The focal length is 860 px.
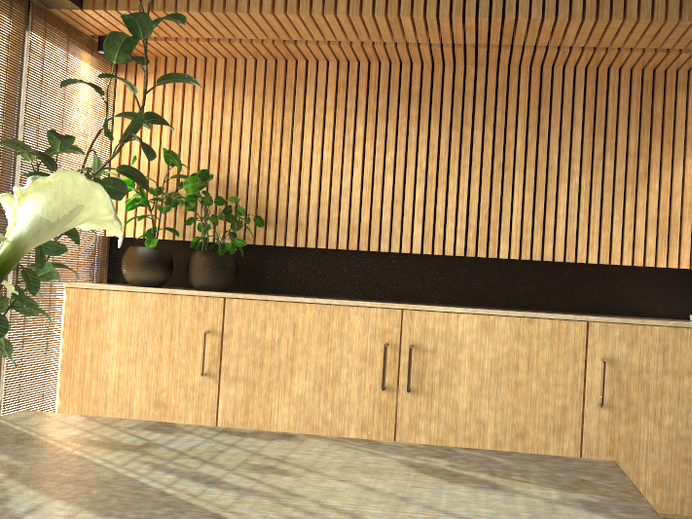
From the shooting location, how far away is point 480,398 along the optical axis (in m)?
5.71

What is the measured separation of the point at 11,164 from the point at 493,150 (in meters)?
3.42

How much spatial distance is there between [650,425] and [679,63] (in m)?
2.50

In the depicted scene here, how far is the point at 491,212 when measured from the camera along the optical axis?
21.5 ft

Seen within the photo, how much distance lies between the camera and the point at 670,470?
5.52 m

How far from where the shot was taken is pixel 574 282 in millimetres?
6434

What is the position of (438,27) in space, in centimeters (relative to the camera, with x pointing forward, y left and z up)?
(565, -61, 152)

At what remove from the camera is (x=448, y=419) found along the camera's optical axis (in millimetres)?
5738

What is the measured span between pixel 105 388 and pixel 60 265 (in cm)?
161

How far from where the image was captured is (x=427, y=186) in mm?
6421

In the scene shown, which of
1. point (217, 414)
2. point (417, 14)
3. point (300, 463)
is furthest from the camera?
point (217, 414)

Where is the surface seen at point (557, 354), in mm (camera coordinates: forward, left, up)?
(5651, -1388, -626)

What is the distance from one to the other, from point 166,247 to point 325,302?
1697 millimetres

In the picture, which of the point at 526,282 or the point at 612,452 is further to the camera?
the point at 526,282

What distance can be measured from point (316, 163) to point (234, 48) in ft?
3.40

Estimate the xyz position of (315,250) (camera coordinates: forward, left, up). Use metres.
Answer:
(6.73, 0.23, 0.07)

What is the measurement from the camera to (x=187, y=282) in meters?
6.88

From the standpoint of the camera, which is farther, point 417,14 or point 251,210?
point 251,210

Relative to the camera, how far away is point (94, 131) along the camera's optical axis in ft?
21.4

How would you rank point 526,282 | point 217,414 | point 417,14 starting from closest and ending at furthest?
1. point 417,14
2. point 217,414
3. point 526,282

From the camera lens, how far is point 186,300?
603 cm

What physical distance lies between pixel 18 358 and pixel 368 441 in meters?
3.76

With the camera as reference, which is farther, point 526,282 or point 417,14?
point 526,282
